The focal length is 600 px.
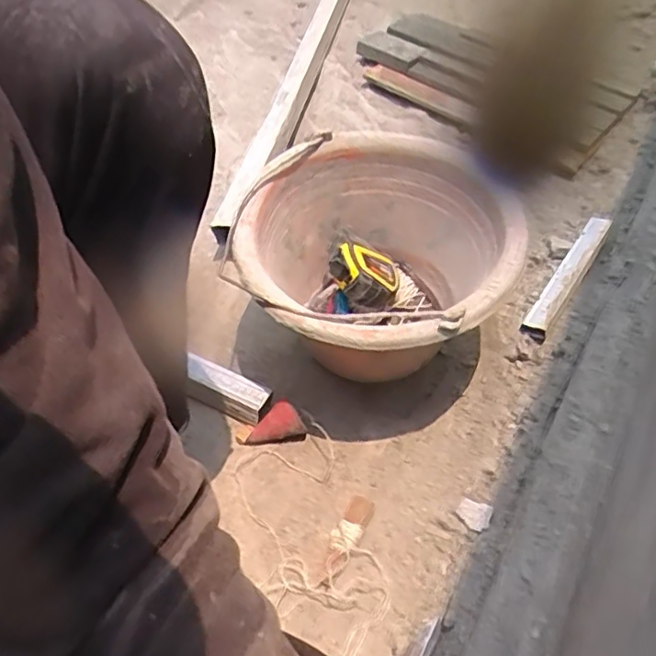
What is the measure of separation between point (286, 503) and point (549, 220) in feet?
1.68

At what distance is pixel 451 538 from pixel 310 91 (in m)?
0.69

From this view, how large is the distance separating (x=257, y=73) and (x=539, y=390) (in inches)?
28.18

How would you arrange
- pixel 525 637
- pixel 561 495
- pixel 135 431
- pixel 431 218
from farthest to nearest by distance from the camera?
pixel 431 218 > pixel 561 495 > pixel 525 637 > pixel 135 431

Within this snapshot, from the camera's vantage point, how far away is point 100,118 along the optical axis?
0.831 ft

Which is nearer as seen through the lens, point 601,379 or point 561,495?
point 561,495

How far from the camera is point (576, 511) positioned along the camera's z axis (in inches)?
18.33

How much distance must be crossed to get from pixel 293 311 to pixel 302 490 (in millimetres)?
175

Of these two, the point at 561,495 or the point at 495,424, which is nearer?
the point at 561,495

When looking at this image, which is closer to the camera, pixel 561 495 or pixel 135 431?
pixel 135 431

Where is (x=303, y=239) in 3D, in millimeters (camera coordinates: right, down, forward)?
(-26, -94, 636)

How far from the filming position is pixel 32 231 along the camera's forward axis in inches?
8.90

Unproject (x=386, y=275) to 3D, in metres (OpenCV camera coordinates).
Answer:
(0.060, -0.054, 0.619)

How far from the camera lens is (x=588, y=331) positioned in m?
0.63

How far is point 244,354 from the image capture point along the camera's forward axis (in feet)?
2.14

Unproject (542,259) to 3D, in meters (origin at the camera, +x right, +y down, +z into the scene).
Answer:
(0.258, -0.082, 0.723)

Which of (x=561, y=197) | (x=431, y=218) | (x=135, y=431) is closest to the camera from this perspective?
(x=135, y=431)

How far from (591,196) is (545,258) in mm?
161

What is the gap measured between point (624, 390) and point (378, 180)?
31.5 centimetres

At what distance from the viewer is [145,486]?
23.9 centimetres

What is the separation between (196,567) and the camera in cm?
23.6

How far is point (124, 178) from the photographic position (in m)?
0.28

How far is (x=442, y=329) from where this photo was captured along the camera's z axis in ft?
1.51
